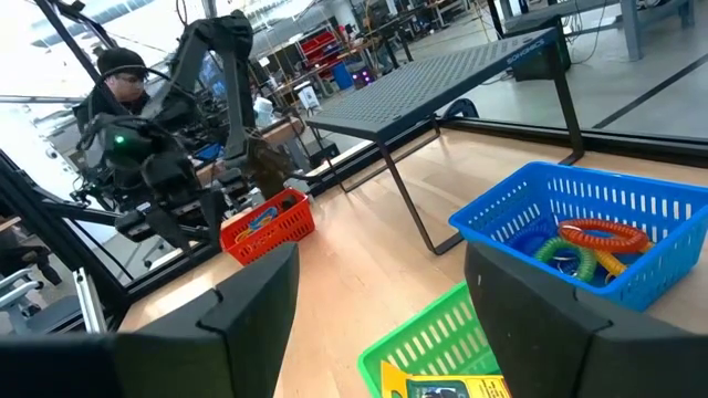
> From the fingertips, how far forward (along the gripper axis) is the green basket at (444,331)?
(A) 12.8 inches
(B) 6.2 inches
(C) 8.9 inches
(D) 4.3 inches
(D)
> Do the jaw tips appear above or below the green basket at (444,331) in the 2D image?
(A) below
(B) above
(B)
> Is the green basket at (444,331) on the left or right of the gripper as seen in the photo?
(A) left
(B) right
(B)
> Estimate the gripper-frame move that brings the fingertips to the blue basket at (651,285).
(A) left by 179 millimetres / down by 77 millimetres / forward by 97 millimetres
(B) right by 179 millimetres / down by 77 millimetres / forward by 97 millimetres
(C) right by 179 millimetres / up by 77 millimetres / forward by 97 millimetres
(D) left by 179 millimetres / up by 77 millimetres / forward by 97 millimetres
(B)
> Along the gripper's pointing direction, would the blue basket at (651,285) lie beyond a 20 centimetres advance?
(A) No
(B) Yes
(A)
